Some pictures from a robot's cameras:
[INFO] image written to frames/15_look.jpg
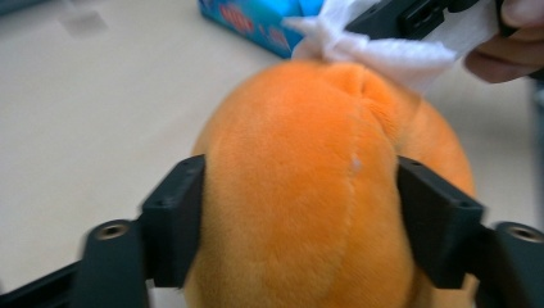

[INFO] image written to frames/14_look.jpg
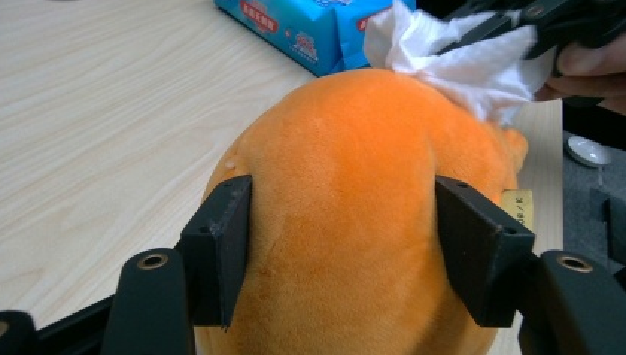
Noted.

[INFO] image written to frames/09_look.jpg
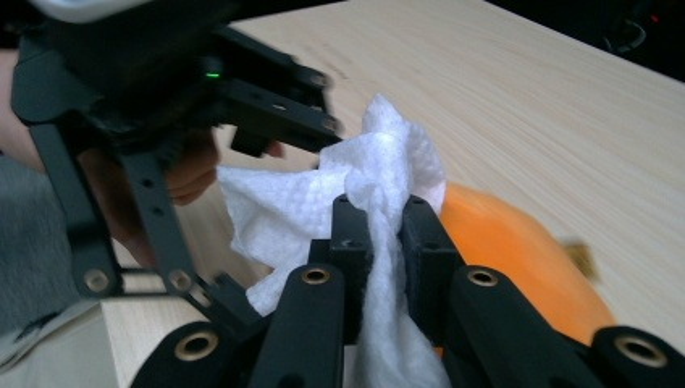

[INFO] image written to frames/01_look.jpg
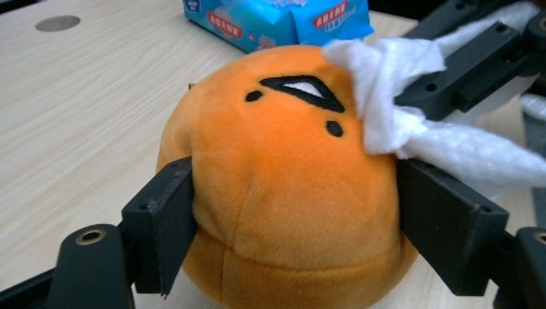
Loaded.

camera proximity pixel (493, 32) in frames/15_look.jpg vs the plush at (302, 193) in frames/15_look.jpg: plush at (302, 193) in frames/15_look.jpg
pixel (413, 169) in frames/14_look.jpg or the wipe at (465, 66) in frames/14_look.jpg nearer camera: pixel (413, 169) in frames/14_look.jpg
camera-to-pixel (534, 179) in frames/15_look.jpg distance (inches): 7.5
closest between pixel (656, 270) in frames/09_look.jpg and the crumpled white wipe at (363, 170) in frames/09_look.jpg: crumpled white wipe at (363, 170) in frames/09_look.jpg
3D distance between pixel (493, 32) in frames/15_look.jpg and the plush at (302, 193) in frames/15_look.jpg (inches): 5.0
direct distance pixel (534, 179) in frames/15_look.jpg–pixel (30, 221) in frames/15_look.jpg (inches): 13.2
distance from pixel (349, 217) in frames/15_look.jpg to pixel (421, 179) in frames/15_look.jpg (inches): 0.9
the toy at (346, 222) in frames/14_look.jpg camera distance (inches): 3.2
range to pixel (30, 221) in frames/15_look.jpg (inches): 6.9
